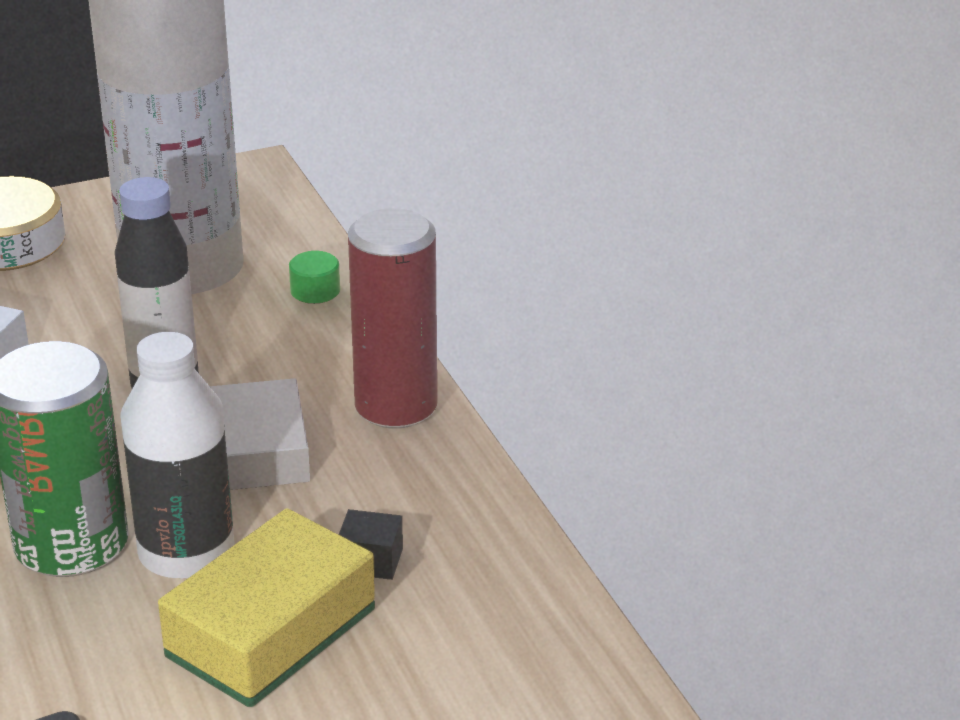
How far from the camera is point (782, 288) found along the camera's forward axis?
2540mm

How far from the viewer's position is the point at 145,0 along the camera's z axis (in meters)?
1.190

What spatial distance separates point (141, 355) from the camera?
39.39 inches

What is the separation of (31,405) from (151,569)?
0.130 m

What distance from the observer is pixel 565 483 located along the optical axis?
2.180 m

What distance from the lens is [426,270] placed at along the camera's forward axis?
112.5cm

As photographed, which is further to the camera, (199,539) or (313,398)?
(313,398)

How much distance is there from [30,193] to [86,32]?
36.5 cm

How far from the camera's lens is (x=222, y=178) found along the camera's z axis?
4.215ft

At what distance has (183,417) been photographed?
3.310 feet

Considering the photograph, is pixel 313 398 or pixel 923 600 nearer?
pixel 313 398

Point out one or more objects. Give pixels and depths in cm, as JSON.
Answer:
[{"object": "box", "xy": [264, 433], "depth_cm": 113.3}, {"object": "can", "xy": [393, 317], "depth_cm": 113.1}]

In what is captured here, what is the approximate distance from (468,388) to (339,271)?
103.9cm

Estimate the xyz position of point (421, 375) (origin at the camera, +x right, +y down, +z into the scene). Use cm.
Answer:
(-3.6, 1.0, 116.3)

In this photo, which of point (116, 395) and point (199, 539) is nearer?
point (199, 539)

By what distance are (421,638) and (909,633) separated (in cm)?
107.3

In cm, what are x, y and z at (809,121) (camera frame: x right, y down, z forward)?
(52.1, -37.7, 295.7)

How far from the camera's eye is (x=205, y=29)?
1219mm
